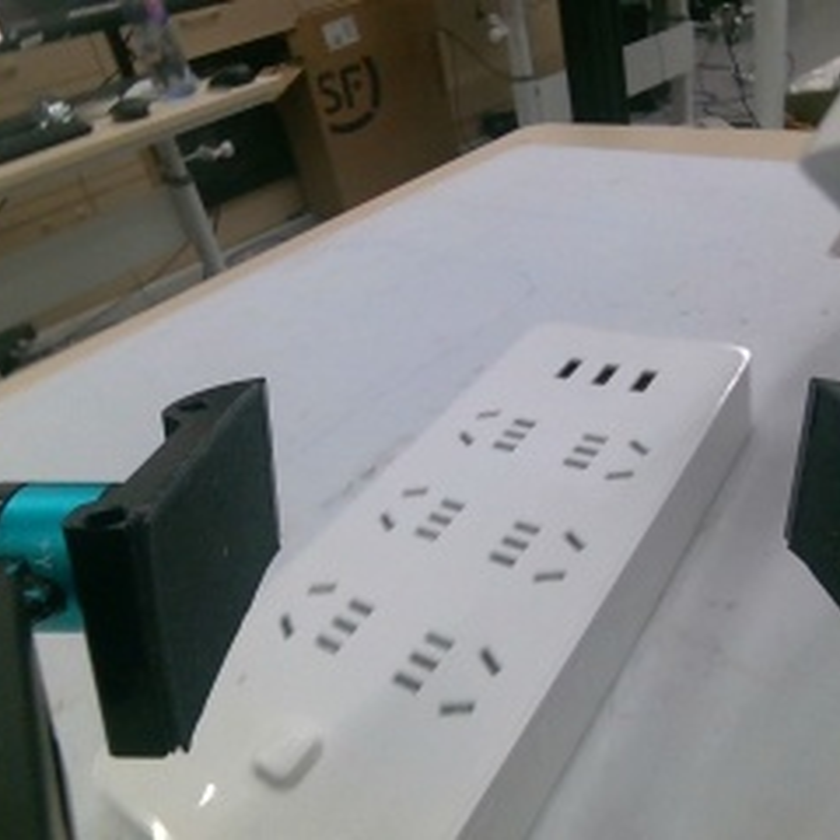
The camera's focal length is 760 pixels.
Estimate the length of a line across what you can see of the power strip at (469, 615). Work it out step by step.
True size ≈ 8.9 cm
Endpoints: (351, 508), (587, 722)
Size in the image = √((587 - 351)² + (722 - 508)²) = 319 px
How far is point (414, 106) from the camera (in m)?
2.629
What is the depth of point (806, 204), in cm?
41.8
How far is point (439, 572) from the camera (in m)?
0.199
